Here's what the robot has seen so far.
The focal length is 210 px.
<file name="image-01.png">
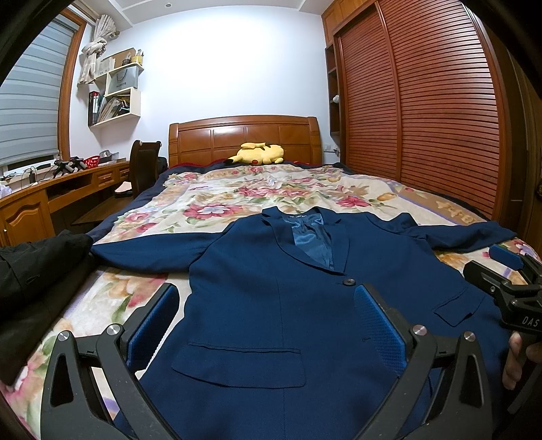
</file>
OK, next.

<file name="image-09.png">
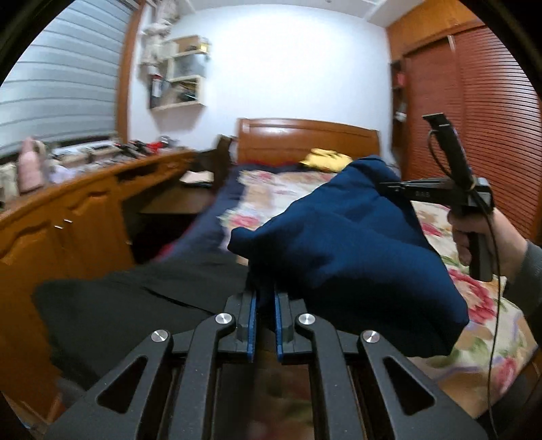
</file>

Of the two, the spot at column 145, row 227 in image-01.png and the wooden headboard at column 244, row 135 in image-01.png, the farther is the wooden headboard at column 244, row 135 in image-01.png.
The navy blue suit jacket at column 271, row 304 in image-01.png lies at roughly 9.4 inches from the camera.
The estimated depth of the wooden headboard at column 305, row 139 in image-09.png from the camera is 66.7 inches.
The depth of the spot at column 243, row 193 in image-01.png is 35.9 inches.
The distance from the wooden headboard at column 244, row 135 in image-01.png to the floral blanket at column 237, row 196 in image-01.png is 41.4 inches.
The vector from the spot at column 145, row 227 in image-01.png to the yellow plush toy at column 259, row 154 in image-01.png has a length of 46.8 inches.
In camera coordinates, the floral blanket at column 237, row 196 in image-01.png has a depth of 33.5 inches.
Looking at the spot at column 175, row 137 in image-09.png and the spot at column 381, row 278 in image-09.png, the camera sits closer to the spot at column 381, row 278 in image-09.png.
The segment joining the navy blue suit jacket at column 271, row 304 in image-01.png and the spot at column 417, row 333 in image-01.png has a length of 7.6 inches.
